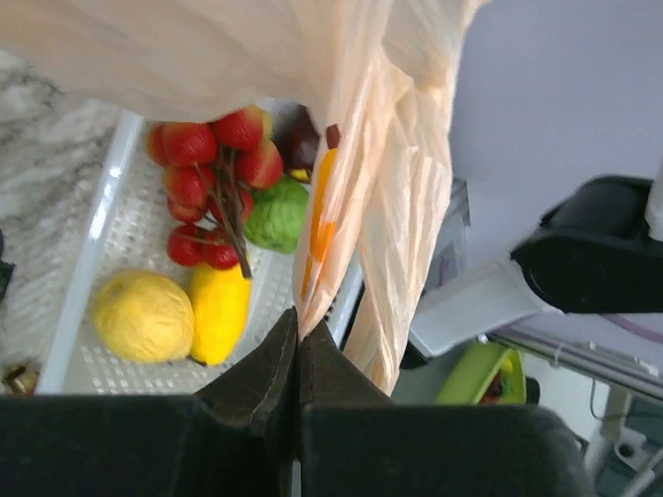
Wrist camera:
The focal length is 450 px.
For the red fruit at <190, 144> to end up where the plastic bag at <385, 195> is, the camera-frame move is 11.4 centimeters to the right, 6.4 centimeters down and 17.7 centimeters back.
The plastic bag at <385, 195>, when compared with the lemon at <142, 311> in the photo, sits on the right.
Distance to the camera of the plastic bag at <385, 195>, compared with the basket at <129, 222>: closer.
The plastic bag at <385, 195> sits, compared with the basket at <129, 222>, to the right in the photo.
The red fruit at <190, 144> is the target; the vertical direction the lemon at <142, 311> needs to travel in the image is up.
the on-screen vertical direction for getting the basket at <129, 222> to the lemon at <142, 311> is down
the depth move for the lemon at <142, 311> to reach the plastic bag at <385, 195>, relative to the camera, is closer
